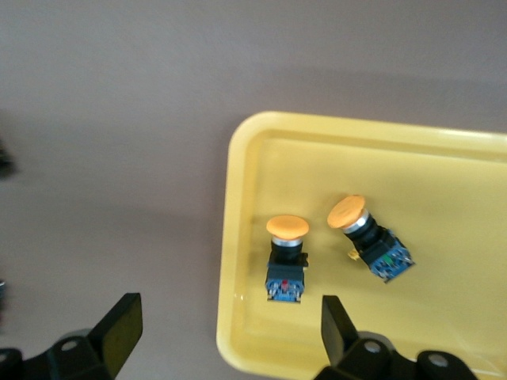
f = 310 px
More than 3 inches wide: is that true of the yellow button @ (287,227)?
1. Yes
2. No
2.

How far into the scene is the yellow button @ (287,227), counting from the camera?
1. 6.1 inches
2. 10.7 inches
2.

